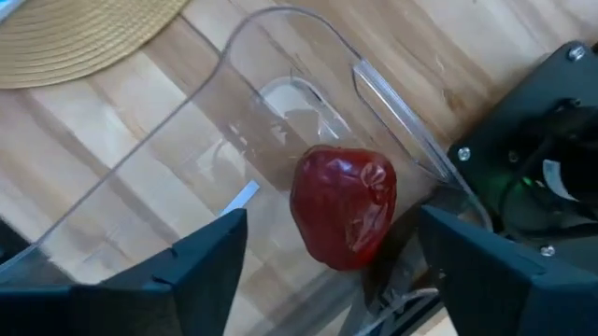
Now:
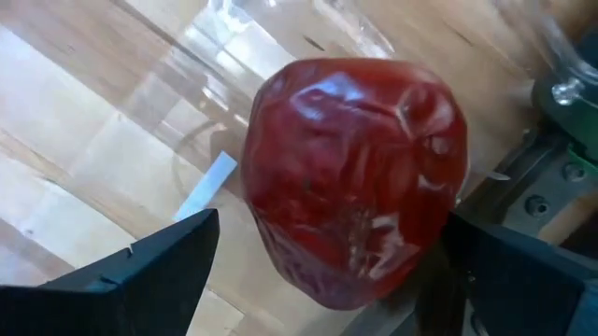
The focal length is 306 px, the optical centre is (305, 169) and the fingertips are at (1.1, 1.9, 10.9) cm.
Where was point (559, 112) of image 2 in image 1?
[461, 164]
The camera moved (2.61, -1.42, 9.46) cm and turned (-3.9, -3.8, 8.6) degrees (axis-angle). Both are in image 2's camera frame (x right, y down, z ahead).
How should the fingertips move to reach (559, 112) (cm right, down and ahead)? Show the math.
Same point in image 1: (461, 164)
Lens distortion: small
With the camera's turn undone = (461, 164) rotated by (3.9, 3.8, -8.6) degrees = (484, 117)
Parallax in x = 484 - 559 = -75 px
Pixels from centre = 484 - 305 = 179 px
Depth = (focal length * move right - pixels from centre * move ahead) / parallax = (306 * 2.61 - 179 * 9.46) / (-75) = (798.66 - 1693.34) / (-75) = -894.68 / (-75) = 11.9 cm
Right of the camera = (x - centre x) * depth / focal length = (559 - 305) * 11.9 / 306 = 9.9 cm
Down from the camera = (y - centre y) * depth / focal length = (112 - 169) * 11.9 / 306 = -2.2 cm
Offset = (right, down, depth) - fingertips = (9.9, -2.2, 11.9) - (1.1, 1.9, 10.9) = (8.8, -4.1, 1.0) cm
Would closing now pinch that exact spot? no
